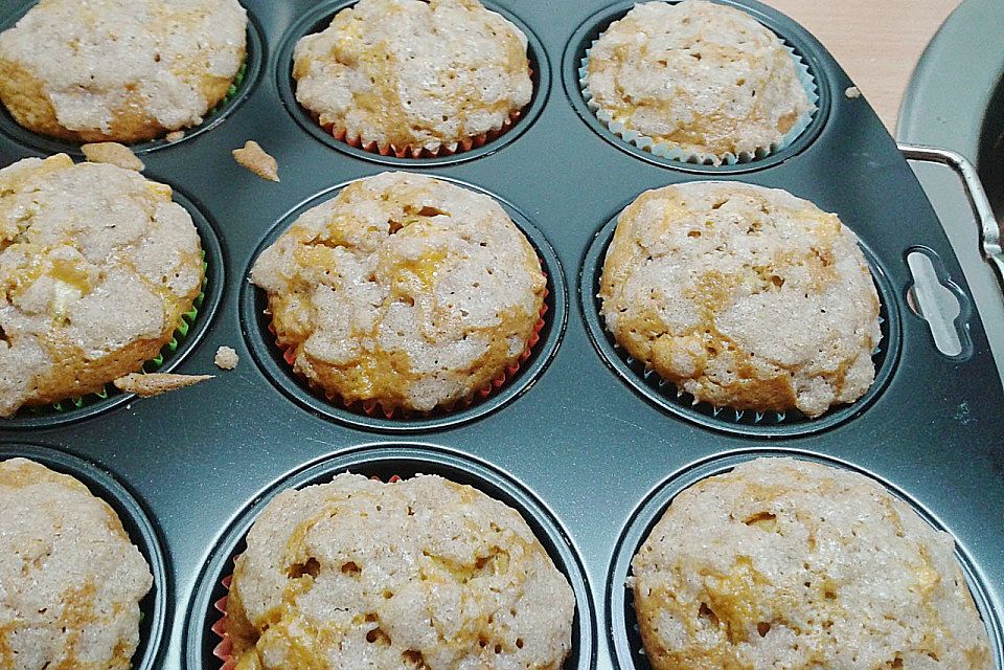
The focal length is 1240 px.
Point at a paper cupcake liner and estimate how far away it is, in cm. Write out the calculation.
Pixel: (439, 409)
Endpoints: (314, 391), (519, 370)
Apparent span = √((519 - 314)² + (391 - 370)²) = 206 px
Actual span ≈ 4.8 cm
Distance = focal length × actual span / apparent span = 1240 × 4.8 / 206 = 28.9 cm
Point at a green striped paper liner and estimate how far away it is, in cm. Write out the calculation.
Pixel: (147, 364)
Endpoints: (30, 415), (208, 281)
Apparent span = √((208 - 30)² + (415 - 281)²) = 223 px
Actual span ≈ 5.2 cm
Distance = focal length × actual span / apparent span = 1240 × 5.2 / 223 = 28.9 cm
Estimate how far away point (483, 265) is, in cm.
28.8
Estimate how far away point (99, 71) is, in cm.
31.5
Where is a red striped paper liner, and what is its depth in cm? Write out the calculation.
Pixel: (423, 150)
Endpoints: (314, 120), (515, 125)
Apparent span = √((515 - 314)² + (125 - 120)²) = 201 px
Actual span ≈ 5.3 cm
Distance = focal length × actual span / apparent span = 1240 × 5.3 / 201 = 32.7 cm
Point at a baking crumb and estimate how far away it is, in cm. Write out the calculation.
Pixel: (156, 383)
Endpoints: (115, 385), (211, 378)
Apparent span = √((211 - 115)² + (385 - 378)²) = 96 px
Actual span ≈ 2.2 cm
Distance = focal length × actual span / apparent span = 1240 × 2.2 / 96 = 28.4 cm
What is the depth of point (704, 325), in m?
0.29
